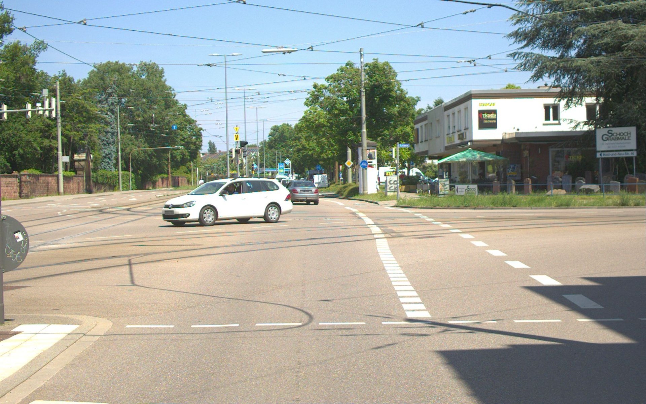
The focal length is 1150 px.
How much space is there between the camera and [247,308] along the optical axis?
13498 millimetres

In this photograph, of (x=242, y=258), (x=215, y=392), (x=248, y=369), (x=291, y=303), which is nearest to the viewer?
(x=215, y=392)

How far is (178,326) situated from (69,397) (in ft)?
12.9

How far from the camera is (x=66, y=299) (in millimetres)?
14634

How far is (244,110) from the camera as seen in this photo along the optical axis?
215 feet

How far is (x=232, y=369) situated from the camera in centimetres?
928

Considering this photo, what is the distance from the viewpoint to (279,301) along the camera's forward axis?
46.7 ft

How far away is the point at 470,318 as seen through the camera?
12.4m

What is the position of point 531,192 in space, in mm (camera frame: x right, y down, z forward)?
(11805, -296, 64506)

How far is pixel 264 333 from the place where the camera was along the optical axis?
11.3 metres

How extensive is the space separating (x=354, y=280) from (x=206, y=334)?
576 cm

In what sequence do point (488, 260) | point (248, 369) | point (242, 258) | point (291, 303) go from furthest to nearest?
point (242, 258), point (488, 260), point (291, 303), point (248, 369)

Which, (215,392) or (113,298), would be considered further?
(113,298)

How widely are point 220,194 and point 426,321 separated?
24260mm

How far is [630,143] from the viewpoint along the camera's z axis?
62.9m

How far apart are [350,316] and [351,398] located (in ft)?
14.8

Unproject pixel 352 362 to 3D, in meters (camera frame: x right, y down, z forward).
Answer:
(0.26, 1.37, 9.67)

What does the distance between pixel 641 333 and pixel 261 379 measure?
13.9 feet

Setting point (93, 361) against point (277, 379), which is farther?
point (93, 361)

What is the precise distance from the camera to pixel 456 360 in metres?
9.65

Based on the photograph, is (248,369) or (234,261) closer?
(248,369)

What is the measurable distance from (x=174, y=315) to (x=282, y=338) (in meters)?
2.28

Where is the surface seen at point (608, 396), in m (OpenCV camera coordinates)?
(2.07, 1.41, 8.27)
